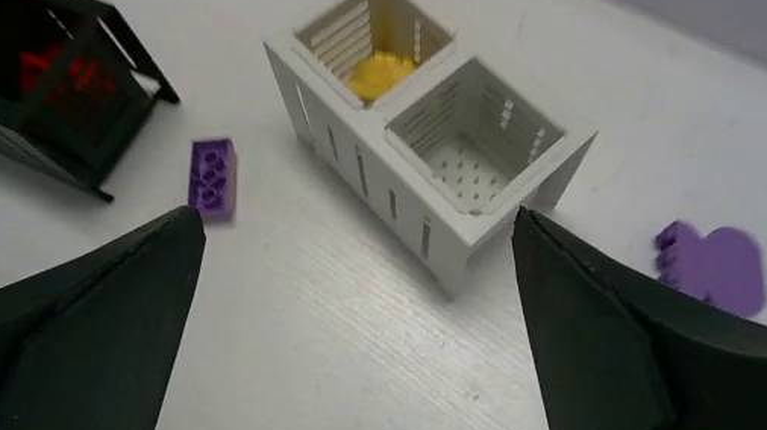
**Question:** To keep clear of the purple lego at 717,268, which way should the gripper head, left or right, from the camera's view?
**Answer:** left

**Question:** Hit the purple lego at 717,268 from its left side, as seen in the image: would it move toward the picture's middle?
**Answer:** no

